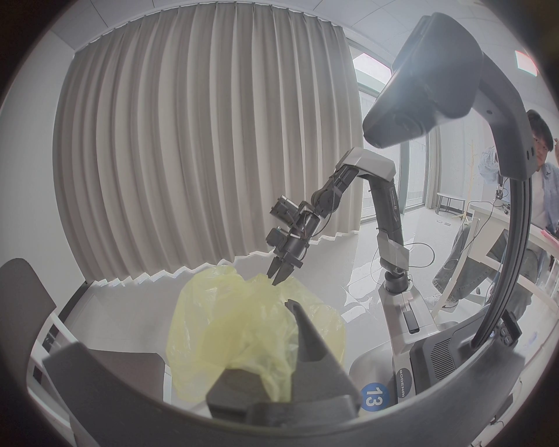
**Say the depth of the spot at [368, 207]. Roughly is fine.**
2159 mm

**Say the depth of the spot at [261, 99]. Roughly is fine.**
1091 mm

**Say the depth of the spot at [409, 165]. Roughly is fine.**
1948 mm

